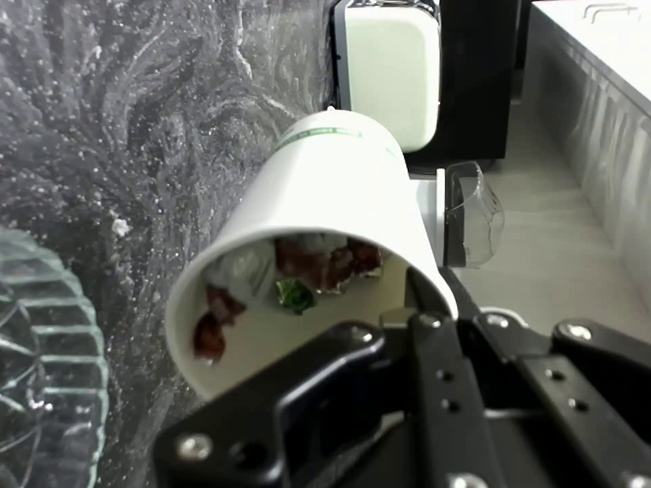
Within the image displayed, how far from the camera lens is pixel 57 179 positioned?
237mm

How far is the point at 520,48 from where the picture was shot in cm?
168.6

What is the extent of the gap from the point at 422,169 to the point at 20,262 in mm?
1248

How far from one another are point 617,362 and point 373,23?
793mm

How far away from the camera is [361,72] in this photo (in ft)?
2.790

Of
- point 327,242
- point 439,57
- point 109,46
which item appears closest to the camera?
point 327,242

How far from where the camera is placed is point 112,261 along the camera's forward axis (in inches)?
10.94

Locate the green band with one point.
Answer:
(336, 131)

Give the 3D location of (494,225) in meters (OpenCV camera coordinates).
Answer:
(0.262, -0.029, 0.763)

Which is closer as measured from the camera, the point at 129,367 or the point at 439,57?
the point at 129,367

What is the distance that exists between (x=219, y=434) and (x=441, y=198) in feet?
2.260

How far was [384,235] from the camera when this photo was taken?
0.435ft

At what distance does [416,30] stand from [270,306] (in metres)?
0.722

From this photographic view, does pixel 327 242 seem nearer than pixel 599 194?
Yes

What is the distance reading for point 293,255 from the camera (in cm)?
20.4

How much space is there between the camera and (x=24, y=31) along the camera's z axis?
0.217m

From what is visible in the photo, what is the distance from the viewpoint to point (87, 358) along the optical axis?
181 millimetres

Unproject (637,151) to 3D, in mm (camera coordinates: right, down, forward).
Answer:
(523, -156, 823)

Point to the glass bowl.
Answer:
(55,346)

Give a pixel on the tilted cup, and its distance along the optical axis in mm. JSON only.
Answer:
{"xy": [325, 186], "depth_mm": 151}
